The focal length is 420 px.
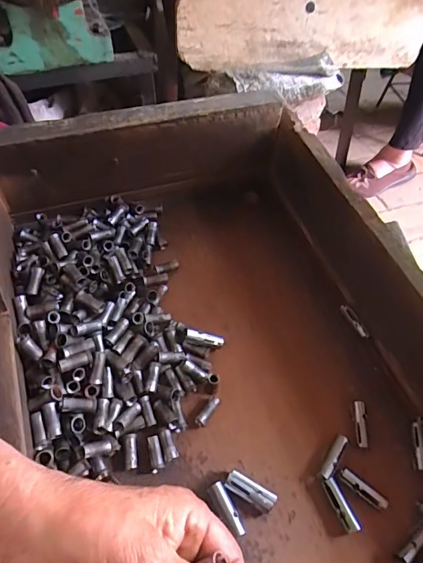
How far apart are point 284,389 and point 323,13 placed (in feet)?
2.52

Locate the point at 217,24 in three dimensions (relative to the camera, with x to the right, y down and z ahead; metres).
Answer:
(0.010, -0.486, 0.776)

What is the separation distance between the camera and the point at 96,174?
427mm

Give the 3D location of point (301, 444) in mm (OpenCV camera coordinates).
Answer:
(73, 133, 350)

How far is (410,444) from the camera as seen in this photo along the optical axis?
1.153 ft

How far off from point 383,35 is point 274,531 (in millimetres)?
917

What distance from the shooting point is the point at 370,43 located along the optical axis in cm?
85.1

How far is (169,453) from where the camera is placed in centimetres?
32.7

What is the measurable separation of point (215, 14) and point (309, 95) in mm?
251

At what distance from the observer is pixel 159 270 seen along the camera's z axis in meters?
0.42

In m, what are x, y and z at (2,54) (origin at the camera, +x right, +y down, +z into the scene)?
(-0.370, -0.401, 0.724)

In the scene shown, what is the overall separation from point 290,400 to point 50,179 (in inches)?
12.26

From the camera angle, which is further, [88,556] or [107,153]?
[107,153]

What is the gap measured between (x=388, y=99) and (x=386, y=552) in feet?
5.60

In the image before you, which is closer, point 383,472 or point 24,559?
point 24,559

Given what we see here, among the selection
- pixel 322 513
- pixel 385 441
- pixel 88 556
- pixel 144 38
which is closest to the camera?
pixel 88 556

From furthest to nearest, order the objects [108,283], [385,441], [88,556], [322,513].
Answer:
[108,283] > [385,441] > [322,513] > [88,556]

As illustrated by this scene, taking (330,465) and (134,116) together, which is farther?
(134,116)

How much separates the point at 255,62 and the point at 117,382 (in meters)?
0.75

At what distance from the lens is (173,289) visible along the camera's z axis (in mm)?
416

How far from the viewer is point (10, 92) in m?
0.76

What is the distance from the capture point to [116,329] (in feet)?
1.19

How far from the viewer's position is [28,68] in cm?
74.1
